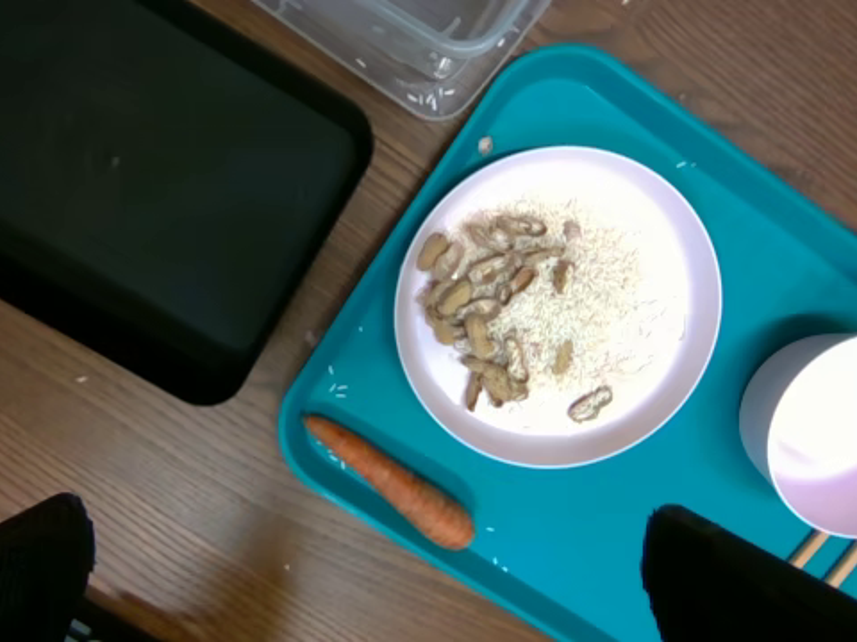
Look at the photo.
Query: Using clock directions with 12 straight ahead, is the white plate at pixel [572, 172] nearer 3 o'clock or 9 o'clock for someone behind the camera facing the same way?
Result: 3 o'clock
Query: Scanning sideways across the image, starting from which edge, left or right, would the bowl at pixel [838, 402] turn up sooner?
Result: right
